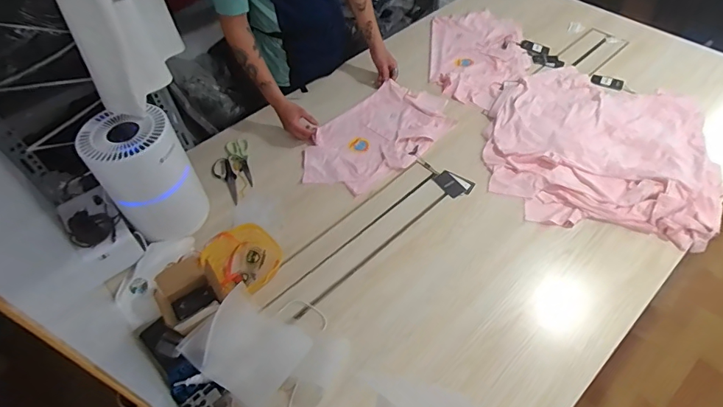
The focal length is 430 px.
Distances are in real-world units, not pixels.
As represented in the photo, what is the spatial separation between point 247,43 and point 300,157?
0.353m

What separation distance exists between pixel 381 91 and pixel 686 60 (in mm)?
1094

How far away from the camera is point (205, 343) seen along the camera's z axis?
90.6 centimetres

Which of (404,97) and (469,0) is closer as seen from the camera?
(404,97)

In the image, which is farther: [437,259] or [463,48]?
[463,48]

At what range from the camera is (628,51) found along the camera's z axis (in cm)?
161.2

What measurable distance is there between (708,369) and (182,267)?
1.835 metres

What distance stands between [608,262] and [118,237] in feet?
3.879

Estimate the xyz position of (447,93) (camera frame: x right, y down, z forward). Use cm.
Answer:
(29.1, -37.3, 146.3)

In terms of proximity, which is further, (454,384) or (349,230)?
(349,230)

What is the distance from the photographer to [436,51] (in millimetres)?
1636

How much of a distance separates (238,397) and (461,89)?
1.148 meters

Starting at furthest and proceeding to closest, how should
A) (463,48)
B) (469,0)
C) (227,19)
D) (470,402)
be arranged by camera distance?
(469,0) > (463,48) > (227,19) > (470,402)

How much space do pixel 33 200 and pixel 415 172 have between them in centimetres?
96.6

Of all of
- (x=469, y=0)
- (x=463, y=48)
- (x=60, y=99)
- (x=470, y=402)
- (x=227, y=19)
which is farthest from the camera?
(x=469, y=0)

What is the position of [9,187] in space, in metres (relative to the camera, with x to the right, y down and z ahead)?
(-0.793, -0.036, 0.974)

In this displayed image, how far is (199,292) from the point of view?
1.006 metres

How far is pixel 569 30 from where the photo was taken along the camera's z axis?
1713mm

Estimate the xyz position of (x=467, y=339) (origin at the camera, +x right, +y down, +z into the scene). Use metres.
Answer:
(0.226, 0.291, 0.924)

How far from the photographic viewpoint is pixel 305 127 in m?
1.328

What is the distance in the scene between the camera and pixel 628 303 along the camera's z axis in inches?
38.70

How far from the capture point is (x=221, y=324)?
96.5 cm

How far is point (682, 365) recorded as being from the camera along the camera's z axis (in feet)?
5.282
